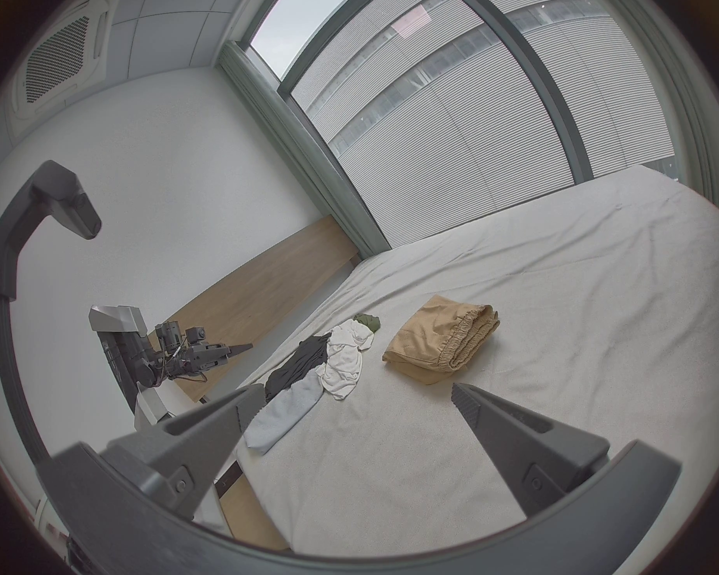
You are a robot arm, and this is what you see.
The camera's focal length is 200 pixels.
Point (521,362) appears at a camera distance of 11.2 inches.
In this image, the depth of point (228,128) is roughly 43.4 inches.
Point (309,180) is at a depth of 55.6 inches.
